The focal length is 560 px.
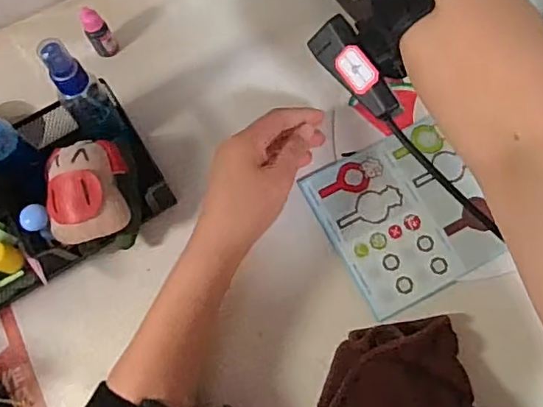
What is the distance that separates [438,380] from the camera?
1.230 feet

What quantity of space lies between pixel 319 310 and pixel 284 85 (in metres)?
0.194

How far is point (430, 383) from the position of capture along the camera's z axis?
0.373m

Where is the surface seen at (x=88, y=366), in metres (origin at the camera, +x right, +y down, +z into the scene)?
(-0.132, 0.116, 0.416)

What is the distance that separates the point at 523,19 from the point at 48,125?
384 millimetres

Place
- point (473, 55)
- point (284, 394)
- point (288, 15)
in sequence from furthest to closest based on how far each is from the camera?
point (288, 15)
point (284, 394)
point (473, 55)

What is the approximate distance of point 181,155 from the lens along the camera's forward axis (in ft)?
1.540

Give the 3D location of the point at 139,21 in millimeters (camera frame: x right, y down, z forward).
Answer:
(-122, -170, 507)

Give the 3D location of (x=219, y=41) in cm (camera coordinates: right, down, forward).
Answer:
(-4.8, -15.2, 50.6)

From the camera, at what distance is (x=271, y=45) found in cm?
49.8

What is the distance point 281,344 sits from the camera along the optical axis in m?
0.425

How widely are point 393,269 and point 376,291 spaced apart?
2.2 cm

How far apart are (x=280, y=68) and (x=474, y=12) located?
248mm

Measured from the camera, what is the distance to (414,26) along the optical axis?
0.290 meters

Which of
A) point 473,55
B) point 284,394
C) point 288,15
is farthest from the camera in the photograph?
point 288,15

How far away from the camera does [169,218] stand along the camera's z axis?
1.488 ft

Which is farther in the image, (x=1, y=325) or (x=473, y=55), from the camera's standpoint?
(x=1, y=325)

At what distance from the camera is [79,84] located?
387 millimetres

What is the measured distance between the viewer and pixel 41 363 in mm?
419

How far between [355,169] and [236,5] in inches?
7.85

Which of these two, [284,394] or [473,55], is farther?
[284,394]
